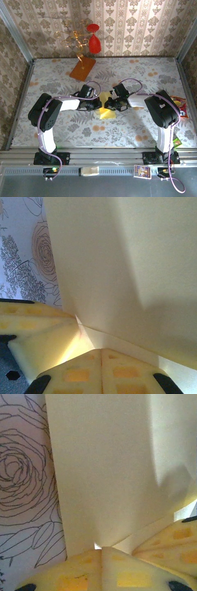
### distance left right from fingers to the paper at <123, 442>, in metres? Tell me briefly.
Probably 0.009 m to the right.

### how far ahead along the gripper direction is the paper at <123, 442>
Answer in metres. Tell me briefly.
0.021 m.

